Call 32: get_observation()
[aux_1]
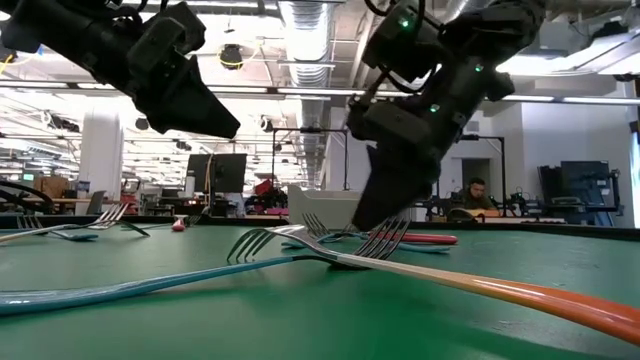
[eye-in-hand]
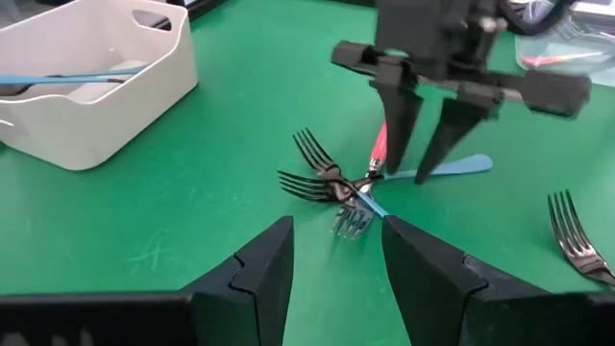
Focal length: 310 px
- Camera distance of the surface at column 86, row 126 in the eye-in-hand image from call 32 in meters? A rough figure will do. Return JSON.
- {"estimate_m": 0.26}
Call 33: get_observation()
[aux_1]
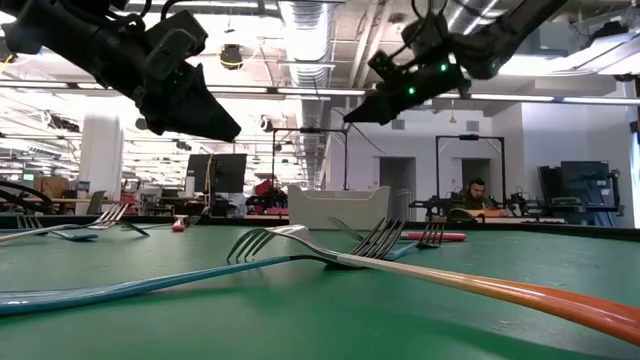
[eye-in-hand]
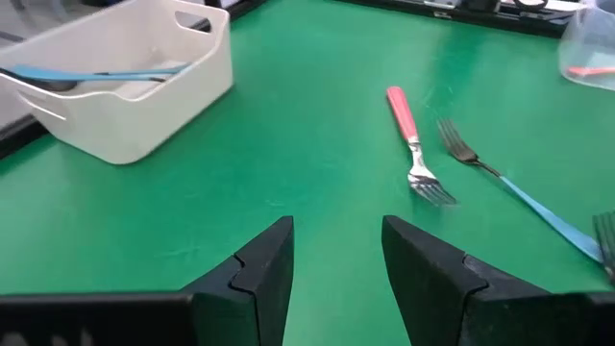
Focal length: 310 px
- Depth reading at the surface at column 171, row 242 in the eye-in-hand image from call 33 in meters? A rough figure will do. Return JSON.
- {"estimate_m": 0.24}
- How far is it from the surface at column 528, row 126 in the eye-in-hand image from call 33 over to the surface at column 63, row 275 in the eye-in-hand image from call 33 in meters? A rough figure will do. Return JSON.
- {"estimate_m": 0.44}
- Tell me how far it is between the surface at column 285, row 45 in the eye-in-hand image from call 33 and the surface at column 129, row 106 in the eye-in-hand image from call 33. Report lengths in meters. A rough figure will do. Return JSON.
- {"estimate_m": 0.27}
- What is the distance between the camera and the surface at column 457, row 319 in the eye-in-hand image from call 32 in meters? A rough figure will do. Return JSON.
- {"estimate_m": 0.06}
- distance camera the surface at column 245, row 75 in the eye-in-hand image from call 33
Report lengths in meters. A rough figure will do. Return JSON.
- {"estimate_m": 0.41}
